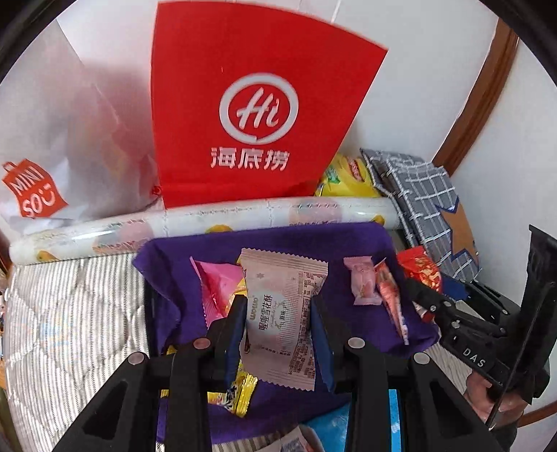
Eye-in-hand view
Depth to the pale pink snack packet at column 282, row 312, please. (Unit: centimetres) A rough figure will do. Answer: Approximately 10 centimetres.
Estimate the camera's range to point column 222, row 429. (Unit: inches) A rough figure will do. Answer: It's roughly 5 inches from the lens.
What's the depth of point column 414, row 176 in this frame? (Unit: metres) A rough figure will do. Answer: Roughly 0.41 metres from the viewpoint.
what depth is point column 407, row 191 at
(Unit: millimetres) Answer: About 320 millimetres from the camera.
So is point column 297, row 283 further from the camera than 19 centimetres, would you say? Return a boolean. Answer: false
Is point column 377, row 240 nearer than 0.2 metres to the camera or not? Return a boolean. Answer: false
